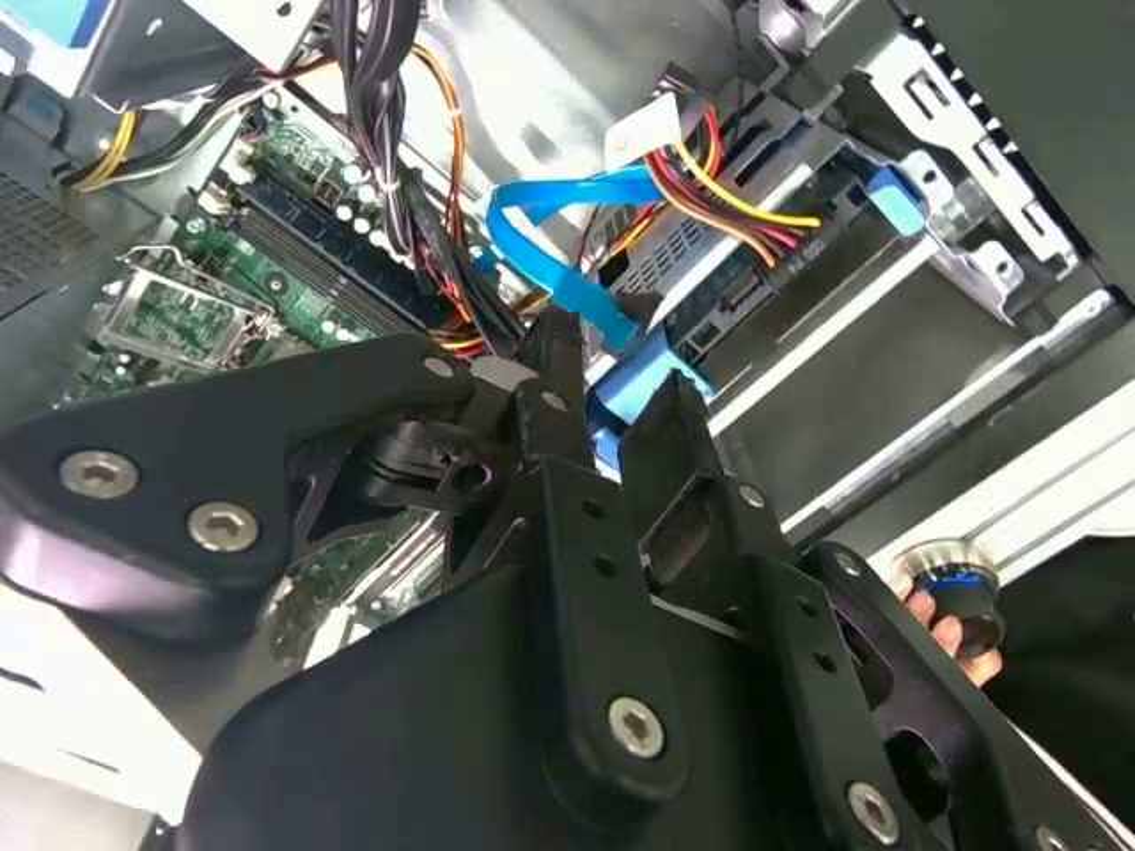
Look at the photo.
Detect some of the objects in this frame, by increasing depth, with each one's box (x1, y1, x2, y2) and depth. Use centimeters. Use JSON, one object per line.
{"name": "blue ribbon cable", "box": [486, 165, 661, 351], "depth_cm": 16.7}
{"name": "multicolored wire bundle", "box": [608, 106, 821, 268], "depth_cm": 18.9}
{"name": "black cable bundle", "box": [332, 0, 420, 257], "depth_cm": 23.1}
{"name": "black cable bundle", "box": [401, 168, 525, 356], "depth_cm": 28.2}
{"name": "multicolored wire bundle", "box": [60, 57, 332, 191], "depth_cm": 28.8}
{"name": "multicolored wire bundle", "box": [411, 44, 486, 358], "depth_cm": 29.0}
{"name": "green circuit board", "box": [250, 113, 381, 220], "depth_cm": 31.2}
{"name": "green circuit board", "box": [176, 211, 376, 349], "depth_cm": 35.4}
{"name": "green circuit board", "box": [126, 284, 238, 362], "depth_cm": 35.5}
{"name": "green circuit board", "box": [76, 347, 200, 399], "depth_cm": 36.8}
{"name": "green circuit board", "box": [271, 509, 427, 663], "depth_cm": 40.8}

